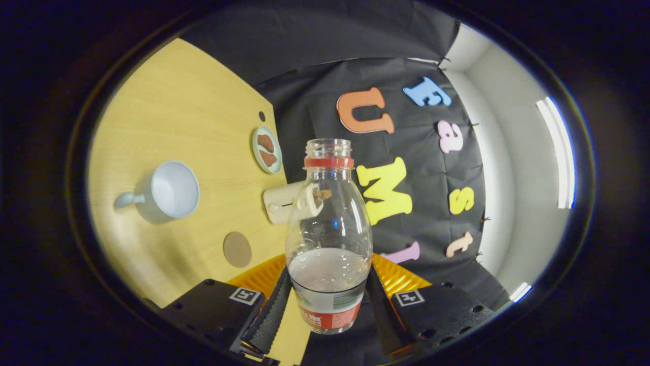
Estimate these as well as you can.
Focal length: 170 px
Q: In this picture, how far from the camera is the bottle at pixel (327, 239)? (Unit: centimetres) Roughly is fine.
A: ~9 centimeters
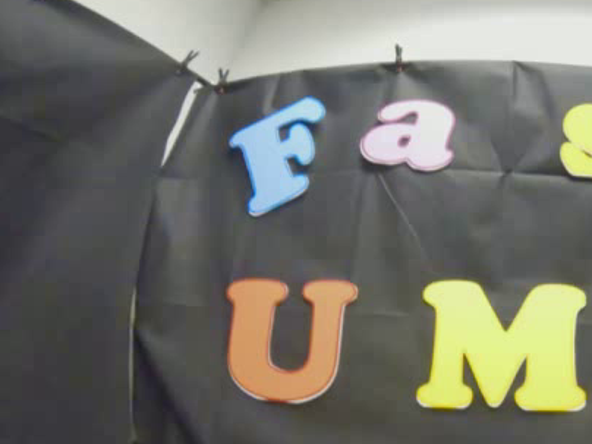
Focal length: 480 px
Q: In this picture, how far from the camera is the point at (588, 178)? (Unit: centimetres) Roughly is fine.
A: ~96 centimeters
